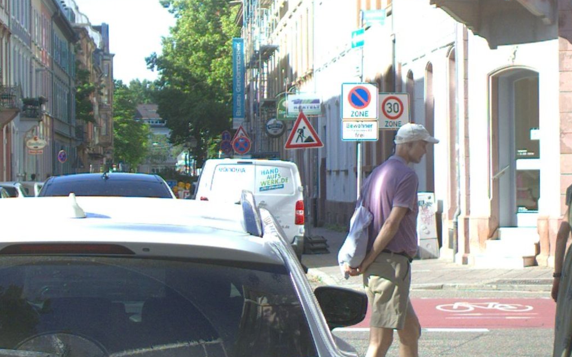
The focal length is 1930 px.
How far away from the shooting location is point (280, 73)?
78350 millimetres

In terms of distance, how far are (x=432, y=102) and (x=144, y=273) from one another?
32.2m

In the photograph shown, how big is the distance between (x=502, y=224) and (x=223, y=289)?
25.5 meters

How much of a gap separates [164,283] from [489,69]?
2573 cm

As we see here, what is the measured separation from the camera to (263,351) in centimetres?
464

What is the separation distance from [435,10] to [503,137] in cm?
716

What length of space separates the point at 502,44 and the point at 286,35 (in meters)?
48.5

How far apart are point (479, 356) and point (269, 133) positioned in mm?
58521

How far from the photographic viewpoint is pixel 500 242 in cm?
3015

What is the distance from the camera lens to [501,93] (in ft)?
99.0

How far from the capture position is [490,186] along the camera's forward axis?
3036 centimetres

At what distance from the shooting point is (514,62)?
2997 centimetres

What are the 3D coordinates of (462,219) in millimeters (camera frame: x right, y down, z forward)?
(3011, 697, 33127)

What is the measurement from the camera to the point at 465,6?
97.9ft

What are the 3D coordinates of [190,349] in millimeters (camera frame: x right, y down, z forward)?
(-254, 455, 5159)

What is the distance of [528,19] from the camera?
29667 mm

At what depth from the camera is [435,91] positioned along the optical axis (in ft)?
121

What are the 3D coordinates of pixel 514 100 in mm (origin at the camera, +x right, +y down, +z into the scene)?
(3545, -1210, 30150)
